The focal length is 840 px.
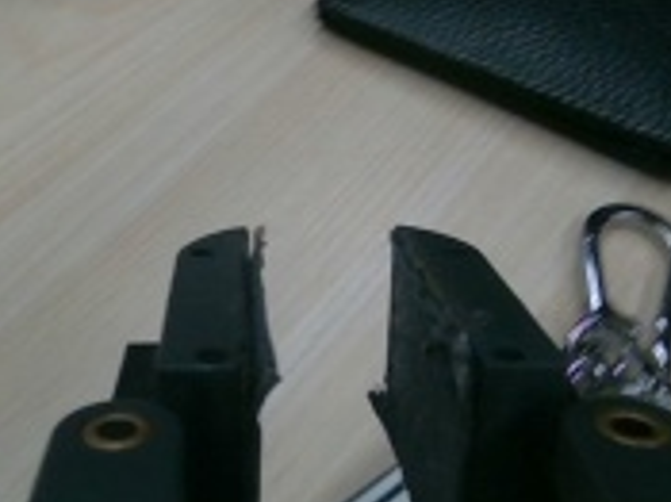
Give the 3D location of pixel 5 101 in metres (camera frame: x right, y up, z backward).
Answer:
(-0.094, 0.043, -0.229)

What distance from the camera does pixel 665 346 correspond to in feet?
0.548

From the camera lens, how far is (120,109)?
0.222m

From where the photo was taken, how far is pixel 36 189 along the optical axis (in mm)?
210

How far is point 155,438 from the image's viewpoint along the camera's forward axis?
6.8 cm

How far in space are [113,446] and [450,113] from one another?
15.6 centimetres

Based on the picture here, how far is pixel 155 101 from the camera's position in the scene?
0.222 metres

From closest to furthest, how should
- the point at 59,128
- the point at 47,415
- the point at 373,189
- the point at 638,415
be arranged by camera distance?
the point at 638,415 → the point at 47,415 → the point at 373,189 → the point at 59,128

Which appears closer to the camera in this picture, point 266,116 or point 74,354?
point 74,354

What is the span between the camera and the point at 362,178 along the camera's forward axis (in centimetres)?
20.0

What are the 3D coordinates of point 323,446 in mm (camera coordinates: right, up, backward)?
(-3, -38, -164)

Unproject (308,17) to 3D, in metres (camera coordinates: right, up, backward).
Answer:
(-0.008, 0.066, -0.233)

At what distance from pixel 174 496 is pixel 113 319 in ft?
0.425

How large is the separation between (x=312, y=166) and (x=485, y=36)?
0.179 feet

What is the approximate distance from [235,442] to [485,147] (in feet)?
0.455

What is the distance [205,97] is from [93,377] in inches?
3.27

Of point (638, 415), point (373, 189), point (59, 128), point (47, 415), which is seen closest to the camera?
point (638, 415)

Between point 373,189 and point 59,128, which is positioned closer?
point 373,189

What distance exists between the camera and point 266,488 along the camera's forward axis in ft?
0.527

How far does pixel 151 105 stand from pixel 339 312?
8.4 centimetres

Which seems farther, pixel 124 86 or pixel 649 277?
pixel 124 86

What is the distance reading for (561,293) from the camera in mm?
177

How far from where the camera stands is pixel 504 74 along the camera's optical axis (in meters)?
0.204
